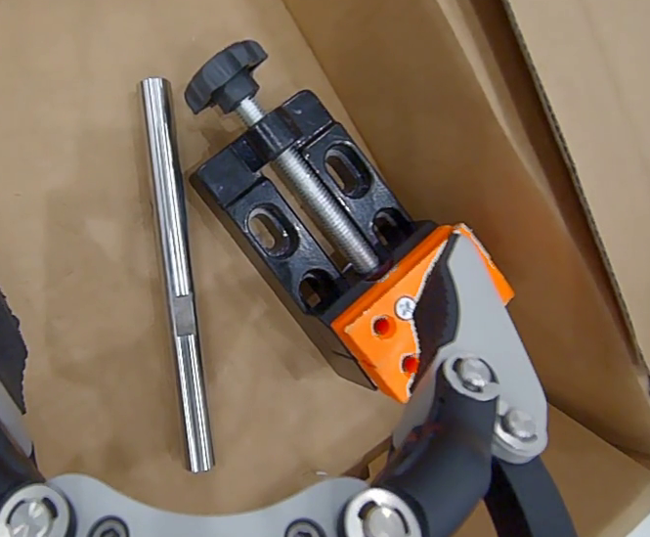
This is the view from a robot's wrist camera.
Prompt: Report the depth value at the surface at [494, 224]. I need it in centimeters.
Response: 18.5 centimeters

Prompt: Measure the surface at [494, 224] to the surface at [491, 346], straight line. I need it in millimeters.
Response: 94 millimeters

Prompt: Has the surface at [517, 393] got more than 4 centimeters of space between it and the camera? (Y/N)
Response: Y

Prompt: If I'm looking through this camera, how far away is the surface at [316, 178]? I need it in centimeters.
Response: 17.2 centimeters

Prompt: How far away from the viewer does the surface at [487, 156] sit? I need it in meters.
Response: 0.170 meters

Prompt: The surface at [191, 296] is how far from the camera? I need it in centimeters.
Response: 17.3 centimeters

